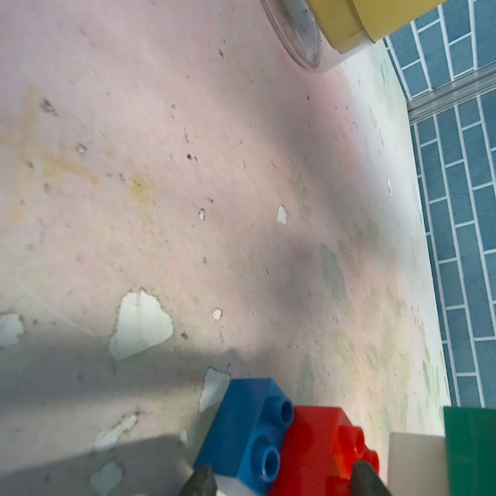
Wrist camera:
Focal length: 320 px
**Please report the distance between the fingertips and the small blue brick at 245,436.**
0.014 metres

